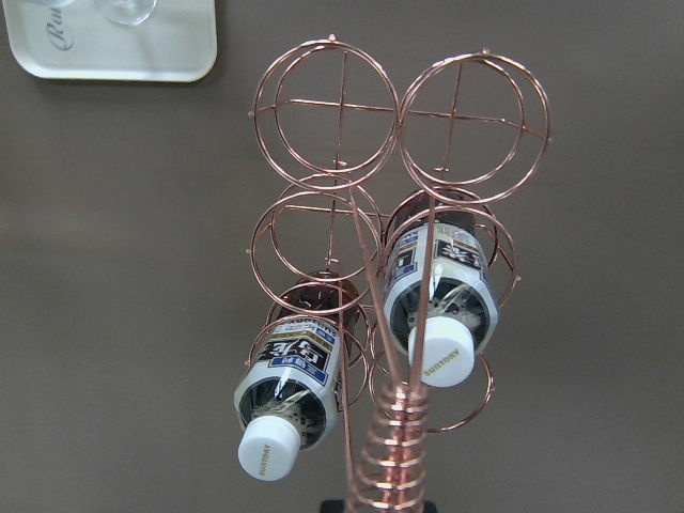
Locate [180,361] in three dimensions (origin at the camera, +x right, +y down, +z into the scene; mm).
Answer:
(-190, 120, 583)

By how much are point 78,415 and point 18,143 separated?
0.33m

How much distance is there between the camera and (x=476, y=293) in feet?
0.86

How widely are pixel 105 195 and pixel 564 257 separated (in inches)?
19.42

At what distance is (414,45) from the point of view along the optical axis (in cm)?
47.5

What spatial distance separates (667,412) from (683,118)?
12.88 inches

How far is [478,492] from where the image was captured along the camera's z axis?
1.996ft

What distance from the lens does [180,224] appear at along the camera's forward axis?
539 millimetres

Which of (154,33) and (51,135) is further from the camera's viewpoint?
(51,135)

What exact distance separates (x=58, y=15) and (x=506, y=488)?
0.71 metres

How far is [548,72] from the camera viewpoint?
47.0 cm

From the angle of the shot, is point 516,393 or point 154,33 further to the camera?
point 516,393

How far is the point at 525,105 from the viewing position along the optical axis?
0.48m

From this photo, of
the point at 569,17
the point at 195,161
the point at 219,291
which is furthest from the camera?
the point at 219,291

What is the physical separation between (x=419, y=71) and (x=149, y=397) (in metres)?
0.48

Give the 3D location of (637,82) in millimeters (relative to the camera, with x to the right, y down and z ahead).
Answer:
(280, -168, 469)

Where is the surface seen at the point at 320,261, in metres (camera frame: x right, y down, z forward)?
(-0.024, 0.002, 0.541)

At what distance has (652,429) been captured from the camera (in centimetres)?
57.3

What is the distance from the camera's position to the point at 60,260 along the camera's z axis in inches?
21.97

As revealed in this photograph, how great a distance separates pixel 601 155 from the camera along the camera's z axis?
49.0 cm

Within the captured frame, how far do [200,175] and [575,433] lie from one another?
515 mm

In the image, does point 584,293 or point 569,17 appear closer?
point 569,17

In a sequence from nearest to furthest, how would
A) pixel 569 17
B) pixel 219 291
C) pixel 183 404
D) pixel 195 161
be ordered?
1. pixel 569 17
2. pixel 195 161
3. pixel 219 291
4. pixel 183 404
